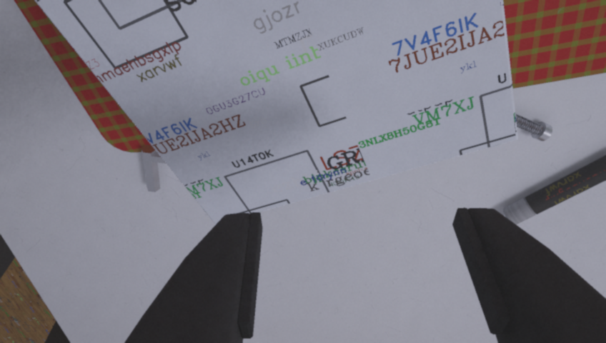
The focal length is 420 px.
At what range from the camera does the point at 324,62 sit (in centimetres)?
12.0

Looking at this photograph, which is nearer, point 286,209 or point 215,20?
point 215,20

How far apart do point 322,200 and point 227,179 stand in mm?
119

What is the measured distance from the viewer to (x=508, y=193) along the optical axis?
254mm

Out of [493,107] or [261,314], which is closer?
[493,107]

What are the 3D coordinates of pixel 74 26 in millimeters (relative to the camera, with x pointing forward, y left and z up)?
(115, 63, 40)

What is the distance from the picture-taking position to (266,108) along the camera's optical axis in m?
0.13

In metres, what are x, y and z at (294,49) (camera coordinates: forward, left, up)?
(0.118, 0.002, 0.034)

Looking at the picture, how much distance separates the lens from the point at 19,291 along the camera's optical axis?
5.668 feet

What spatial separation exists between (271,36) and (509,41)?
130 mm

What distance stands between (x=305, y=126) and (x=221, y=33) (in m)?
0.04

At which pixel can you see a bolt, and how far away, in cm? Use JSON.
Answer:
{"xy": [534, 128], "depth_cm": 21.4}

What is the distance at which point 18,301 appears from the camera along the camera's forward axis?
5.832 ft

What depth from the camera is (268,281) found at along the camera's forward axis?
12.58 inches

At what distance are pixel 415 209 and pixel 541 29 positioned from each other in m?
0.12

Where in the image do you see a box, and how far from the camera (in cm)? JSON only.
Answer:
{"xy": [298, 88], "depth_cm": 12.6}

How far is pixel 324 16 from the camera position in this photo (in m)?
0.11

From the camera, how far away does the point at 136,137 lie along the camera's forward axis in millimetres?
232

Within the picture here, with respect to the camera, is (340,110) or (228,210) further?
(228,210)
